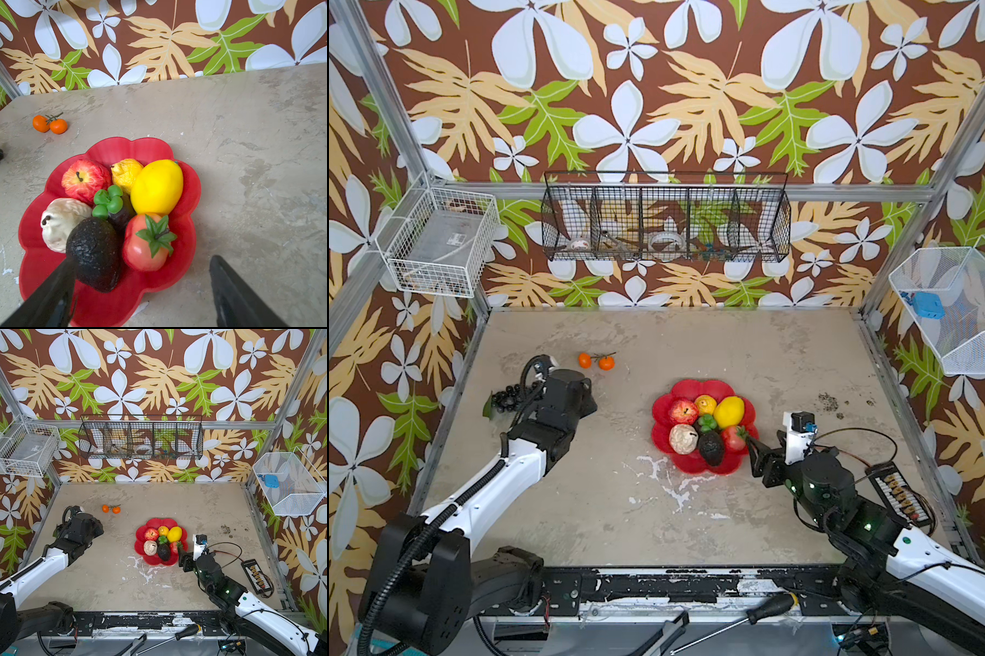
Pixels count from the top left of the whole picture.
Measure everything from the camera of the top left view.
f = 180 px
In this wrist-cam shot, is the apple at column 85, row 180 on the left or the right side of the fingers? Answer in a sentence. The lateral correction needed for the apple at column 85, row 180 is to the left.
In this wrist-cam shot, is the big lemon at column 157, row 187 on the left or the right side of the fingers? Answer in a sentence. The lateral correction needed for the big lemon at column 157, row 187 is to the right.
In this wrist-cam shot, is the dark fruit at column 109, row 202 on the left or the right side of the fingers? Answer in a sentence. The lateral correction needed for the dark fruit at column 109, row 202 is to the left.
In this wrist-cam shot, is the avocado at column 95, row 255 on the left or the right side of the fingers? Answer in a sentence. The lateral correction needed for the avocado at column 95, row 255 is to the left.
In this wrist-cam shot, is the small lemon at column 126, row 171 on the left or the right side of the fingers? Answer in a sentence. The lateral correction needed for the small lemon at column 126, row 171 is to the left.
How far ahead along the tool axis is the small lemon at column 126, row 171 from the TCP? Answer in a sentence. The fingertips would draw even with the small lemon at column 126, row 171 after a forward move of 180 millimetres.
